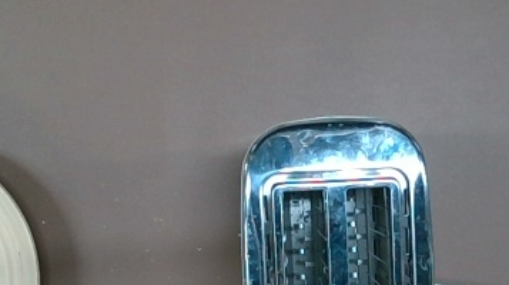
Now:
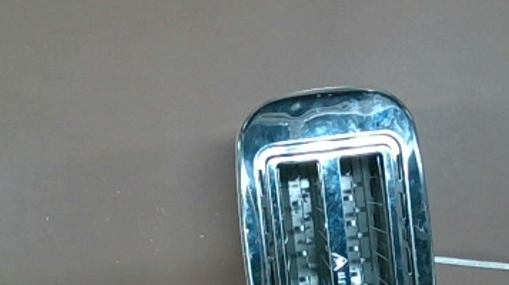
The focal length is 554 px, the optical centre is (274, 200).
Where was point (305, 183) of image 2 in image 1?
[307, 204]
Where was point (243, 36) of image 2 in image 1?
[252, 49]
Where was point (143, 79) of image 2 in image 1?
[148, 86]
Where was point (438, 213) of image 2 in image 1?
[438, 241]
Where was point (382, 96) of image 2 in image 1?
[393, 129]
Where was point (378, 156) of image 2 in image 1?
[385, 188]
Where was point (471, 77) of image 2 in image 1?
[480, 106]
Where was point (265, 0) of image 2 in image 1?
[278, 15]
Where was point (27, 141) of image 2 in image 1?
[27, 142]
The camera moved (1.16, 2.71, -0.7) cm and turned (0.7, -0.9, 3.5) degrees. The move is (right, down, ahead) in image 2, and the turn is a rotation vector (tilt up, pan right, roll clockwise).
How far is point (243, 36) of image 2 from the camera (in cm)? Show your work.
In image 1: (252, 49)
Lens distortion: small
With the camera's turn undone = (252, 49) rotated by (-0.7, 0.9, -3.5) degrees = (252, 58)
Disparity in y = 58 - 36 = 22 px
Pixels from centre = 58 - 200 = -142 px
Depth = (focal length * move down - pixels from centre * move ahead) / disparity = (554 * 2.71 - (-142) * (-0.7)) / 22 = (1501.34 - 99.4) / 22 = 1401.94 / 22 = 63.7 cm
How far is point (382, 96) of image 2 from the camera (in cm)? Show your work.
In image 1: (393, 129)
Lens distortion: small
With the camera's turn undone = (393, 129) rotated by (-0.7, 0.9, -3.5) degrees = (398, 128)
Disparity in y = 128 - 96 = 32 px
Pixels from centre = 128 - 200 = -72 px
Depth = (focal length * move down - pixels from centre * move ahead) / disparity = (554 * 2.71 - (-72) * (-0.7)) / 32 = (1501.34 - 50.4) / 32 = 1450.94 / 32 = 45.3 cm
